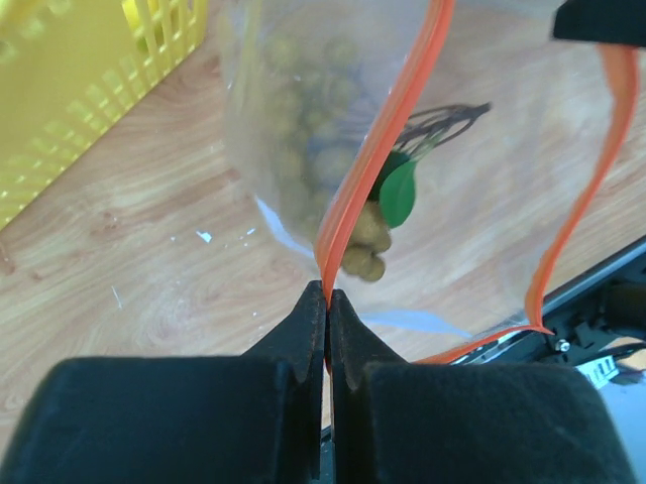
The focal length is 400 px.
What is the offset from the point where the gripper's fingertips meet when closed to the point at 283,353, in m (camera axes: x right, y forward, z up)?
(-0.009, -0.066, -0.004)

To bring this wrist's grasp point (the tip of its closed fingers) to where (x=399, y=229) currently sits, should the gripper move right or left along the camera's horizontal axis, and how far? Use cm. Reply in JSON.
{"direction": "right", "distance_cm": 7.2}

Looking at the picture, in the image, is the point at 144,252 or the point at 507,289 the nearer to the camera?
the point at 144,252

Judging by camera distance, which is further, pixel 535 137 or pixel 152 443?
pixel 535 137

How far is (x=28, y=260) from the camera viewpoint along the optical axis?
33.1cm

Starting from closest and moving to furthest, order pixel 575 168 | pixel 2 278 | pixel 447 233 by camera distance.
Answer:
pixel 2 278
pixel 447 233
pixel 575 168

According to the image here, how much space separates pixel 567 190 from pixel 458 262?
15.9cm

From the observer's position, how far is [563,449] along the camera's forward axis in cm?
3.0

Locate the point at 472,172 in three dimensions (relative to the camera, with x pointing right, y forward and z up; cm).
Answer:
(15.3, 41.9, 7.7)

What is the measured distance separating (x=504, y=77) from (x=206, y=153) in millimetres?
322

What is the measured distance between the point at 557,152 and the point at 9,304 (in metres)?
0.562

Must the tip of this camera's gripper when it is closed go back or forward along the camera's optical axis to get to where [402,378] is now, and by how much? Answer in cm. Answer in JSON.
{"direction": "back", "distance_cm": 11.6}

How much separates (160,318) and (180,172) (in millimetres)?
133

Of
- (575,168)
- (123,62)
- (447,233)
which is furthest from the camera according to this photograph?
(575,168)

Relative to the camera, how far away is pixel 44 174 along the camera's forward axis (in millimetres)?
291

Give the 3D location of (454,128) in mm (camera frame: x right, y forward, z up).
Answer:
(131, 411, 123)

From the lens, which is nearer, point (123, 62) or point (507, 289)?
point (123, 62)

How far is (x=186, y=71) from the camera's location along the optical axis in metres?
0.351

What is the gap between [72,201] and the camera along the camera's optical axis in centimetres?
33.6

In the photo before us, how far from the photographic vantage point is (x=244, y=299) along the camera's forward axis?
1.224 ft

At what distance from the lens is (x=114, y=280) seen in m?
0.347

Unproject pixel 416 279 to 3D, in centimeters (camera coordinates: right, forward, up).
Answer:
(9.1, 41.1, -3.6)

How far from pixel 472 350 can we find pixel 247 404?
44.2 centimetres

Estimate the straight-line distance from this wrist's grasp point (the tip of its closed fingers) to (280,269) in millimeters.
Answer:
234

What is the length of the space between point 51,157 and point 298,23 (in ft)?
0.797

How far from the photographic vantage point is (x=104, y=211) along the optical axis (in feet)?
1.123

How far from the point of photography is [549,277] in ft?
1.463
